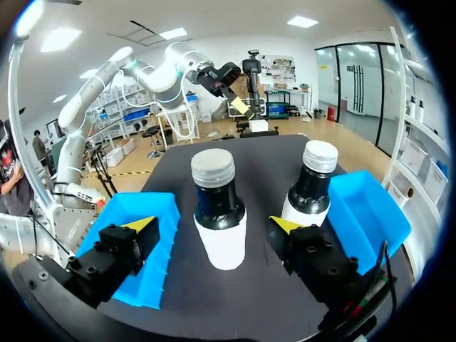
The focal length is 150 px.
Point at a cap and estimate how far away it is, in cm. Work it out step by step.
Location: (212, 165)
Opposite edges: (191, 168), (234, 168)
Size in the image = 234 - 191 = 43 px
Real size ~ 3.7 cm
Distance from the camera = focal length * real size / size in the image = 150 * 3.7 / 43 = 12.9 cm
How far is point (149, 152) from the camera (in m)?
2.633
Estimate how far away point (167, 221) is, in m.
0.247
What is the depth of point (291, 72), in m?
3.522
